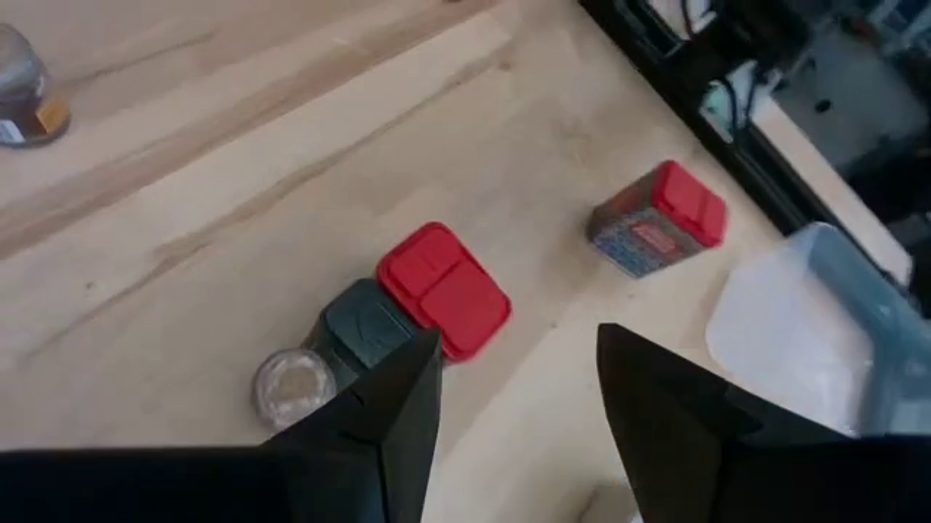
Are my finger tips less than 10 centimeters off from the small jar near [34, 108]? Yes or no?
No
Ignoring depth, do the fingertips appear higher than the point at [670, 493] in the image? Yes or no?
Yes
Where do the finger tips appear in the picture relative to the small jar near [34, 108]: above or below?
Below
